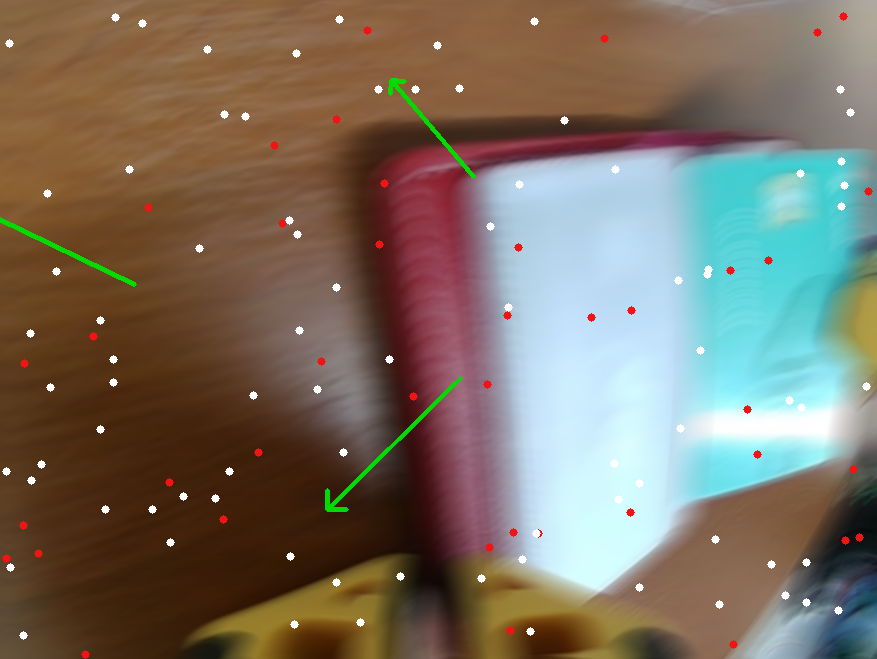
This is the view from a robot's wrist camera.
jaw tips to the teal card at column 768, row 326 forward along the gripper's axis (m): 0.035
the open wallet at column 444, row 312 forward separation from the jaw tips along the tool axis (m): 0.011
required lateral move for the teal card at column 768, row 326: right
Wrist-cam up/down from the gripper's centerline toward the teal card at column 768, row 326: up
